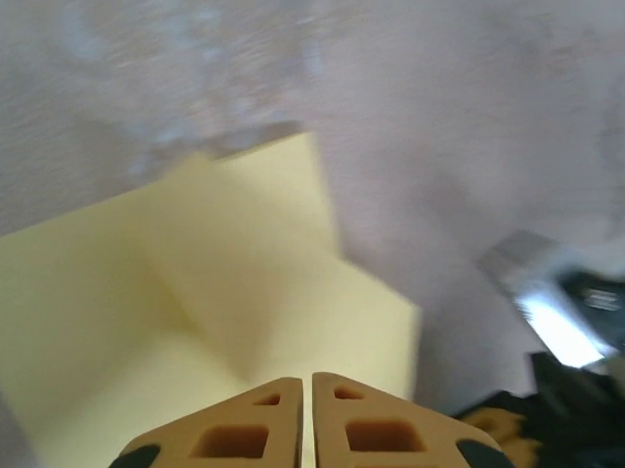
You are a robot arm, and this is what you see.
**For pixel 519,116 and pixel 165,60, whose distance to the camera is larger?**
Pixel 519,116 lies farther out.

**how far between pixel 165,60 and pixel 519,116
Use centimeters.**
The distance is about 21.0 cm.

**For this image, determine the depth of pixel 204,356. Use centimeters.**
I'd estimate 11.5 cm.

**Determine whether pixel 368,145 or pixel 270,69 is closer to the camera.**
Pixel 270,69 is closer to the camera.

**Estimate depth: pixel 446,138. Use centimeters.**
Close to 19.3 cm.

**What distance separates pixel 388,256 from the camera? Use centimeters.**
Depth: 16.7 cm.

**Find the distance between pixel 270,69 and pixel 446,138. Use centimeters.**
The distance is about 9.9 cm.

